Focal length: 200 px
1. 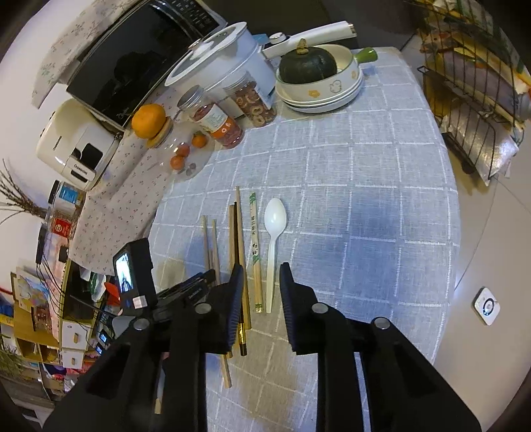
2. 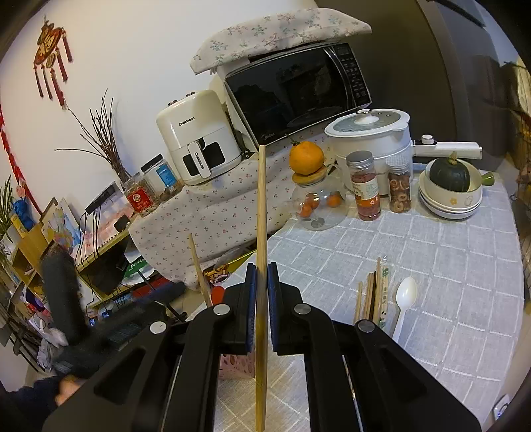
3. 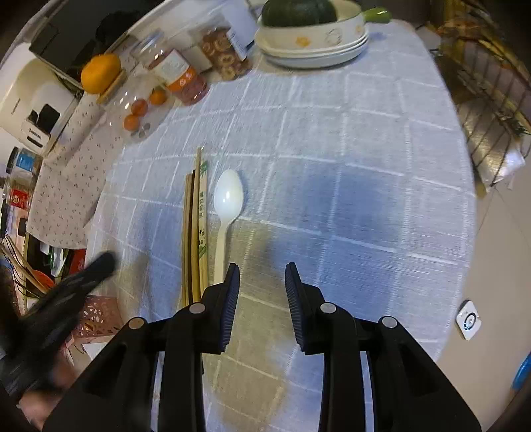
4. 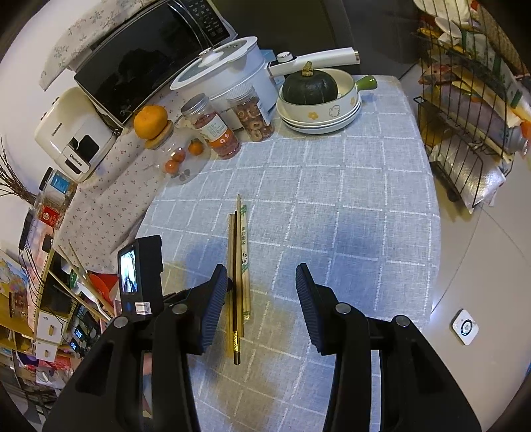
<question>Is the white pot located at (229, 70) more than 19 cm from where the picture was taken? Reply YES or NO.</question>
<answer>YES</answer>
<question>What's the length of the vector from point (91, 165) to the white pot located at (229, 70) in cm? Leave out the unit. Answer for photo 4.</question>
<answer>53.5</answer>
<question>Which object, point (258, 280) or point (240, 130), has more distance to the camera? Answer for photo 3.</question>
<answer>point (240, 130)</answer>
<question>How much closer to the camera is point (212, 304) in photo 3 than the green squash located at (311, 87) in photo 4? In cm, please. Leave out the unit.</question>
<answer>20.2</answer>
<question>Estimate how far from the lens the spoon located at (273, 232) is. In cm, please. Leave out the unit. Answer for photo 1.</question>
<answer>29.2</answer>
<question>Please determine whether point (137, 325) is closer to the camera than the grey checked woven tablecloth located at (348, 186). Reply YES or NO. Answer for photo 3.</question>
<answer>YES</answer>
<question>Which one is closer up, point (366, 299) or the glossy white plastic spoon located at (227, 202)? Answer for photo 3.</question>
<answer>point (366, 299)</answer>
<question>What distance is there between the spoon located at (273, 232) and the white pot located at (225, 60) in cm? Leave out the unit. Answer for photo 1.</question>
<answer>33.1</answer>
